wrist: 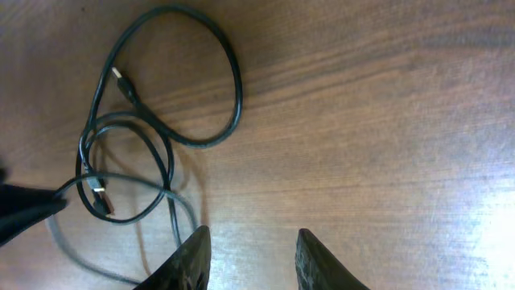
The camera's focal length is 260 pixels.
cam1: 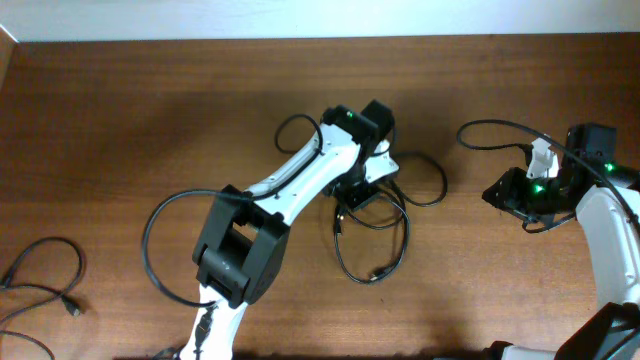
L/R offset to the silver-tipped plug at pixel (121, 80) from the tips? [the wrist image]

13.3 centimetres to the left

